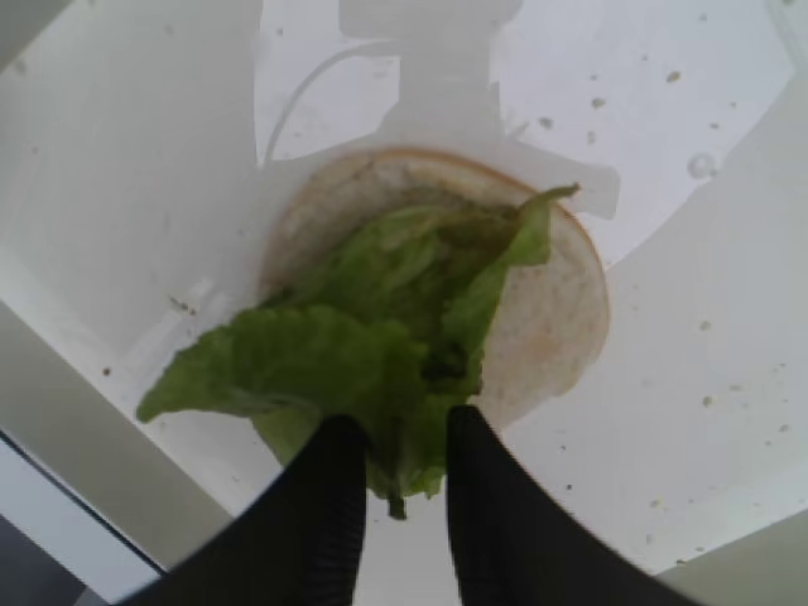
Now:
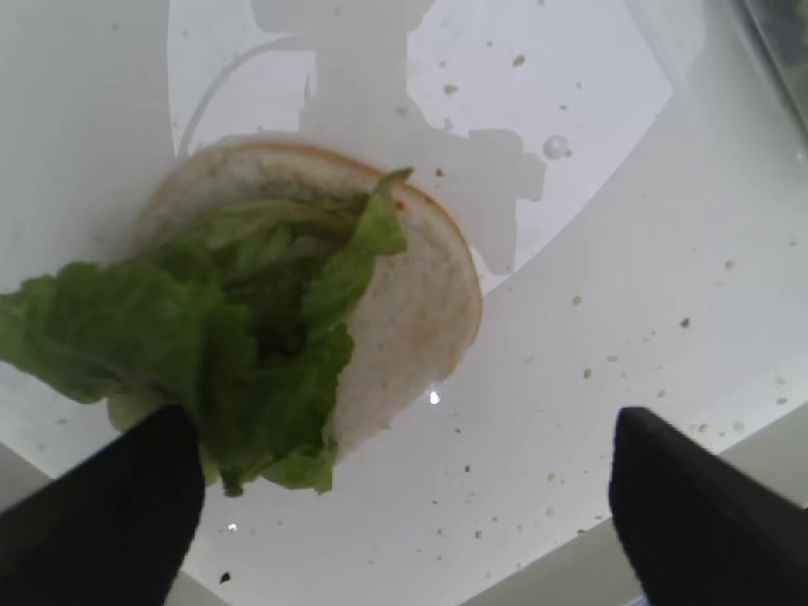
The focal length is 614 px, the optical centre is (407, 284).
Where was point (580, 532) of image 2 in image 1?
[679, 562]
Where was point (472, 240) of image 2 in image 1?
[602, 256]
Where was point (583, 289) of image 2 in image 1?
[713, 314]
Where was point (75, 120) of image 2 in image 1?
[232, 118]
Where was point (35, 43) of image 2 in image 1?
[204, 43]
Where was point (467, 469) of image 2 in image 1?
[569, 487]
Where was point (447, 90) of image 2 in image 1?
[595, 103]
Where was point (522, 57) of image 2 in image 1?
[677, 73]
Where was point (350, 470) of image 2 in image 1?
hidden
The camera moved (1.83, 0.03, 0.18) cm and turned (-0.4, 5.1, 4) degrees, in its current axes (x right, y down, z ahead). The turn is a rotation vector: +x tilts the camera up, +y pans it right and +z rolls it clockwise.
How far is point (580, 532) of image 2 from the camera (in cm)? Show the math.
Same point in image 1: (679, 562)
Lens distortion: small
Corrected for the turn = (679, 562) rotated by (0.4, -5.1, -4) degrees = (633, 530)
Disparity in x = 633 - 580 = 53 px
Pixels from centre = 633 - 407 = 226 px
Depth = (focal length · move right - pixels from centre · move ahead) / disparity = (614 · 1.83 - 226 · 0.18) / 53 = (1123.62 - 40.68) / 53 = 1082.94 / 53 = 20.4 cm
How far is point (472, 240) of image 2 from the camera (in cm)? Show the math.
Same point in image 1: (602, 256)
Lens distortion: small
Corrected for the turn = (602, 256) rotated by (0.4, -5.1, -4) degrees = (541, 241)
Disparity in x = 541 - 472 = 69 px
Pixels from centre = 541 - 407 = 134 px
Depth = (focal length · move right - pixels from centre · move ahead) / disparity = (614 · 1.83 - 134 · 0.18) / 69 = (1123.62 - 24.12) / 69 = 1099.5 / 69 = 15.9 cm
